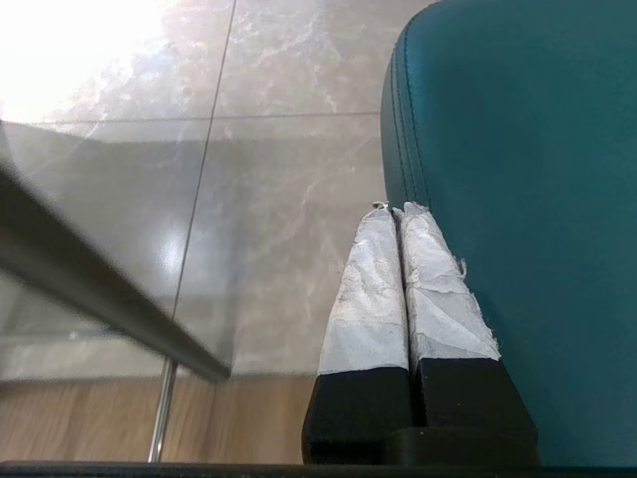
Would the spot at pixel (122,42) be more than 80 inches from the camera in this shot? no
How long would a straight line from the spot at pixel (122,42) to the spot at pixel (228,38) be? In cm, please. Approximately 29.3 centimetres.
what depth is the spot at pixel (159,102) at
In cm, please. It's roughly 112.1 centimetres from the lens.
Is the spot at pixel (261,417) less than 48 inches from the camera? yes
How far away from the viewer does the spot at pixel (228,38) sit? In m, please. Looks like 1.248 metres.
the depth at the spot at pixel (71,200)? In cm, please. Depth: 97.1 centimetres.
